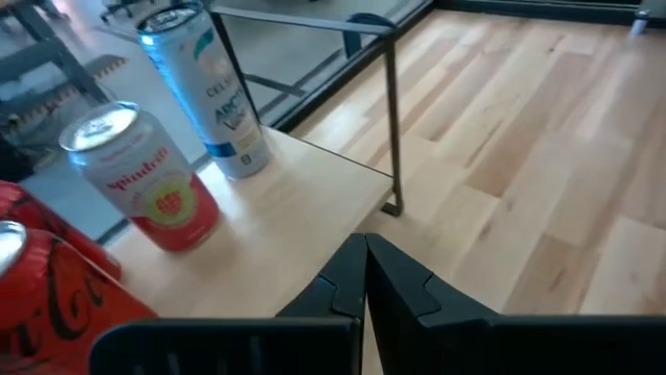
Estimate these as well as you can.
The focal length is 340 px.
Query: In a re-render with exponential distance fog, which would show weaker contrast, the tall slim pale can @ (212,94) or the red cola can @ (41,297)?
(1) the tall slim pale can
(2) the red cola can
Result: (1) the tall slim pale can
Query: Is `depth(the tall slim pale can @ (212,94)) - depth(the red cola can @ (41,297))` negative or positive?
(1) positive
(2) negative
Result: (1) positive
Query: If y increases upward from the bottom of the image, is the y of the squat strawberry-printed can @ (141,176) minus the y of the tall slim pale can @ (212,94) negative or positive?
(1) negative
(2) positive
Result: (1) negative
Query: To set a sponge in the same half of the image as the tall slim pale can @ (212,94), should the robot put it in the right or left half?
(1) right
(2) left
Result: (2) left
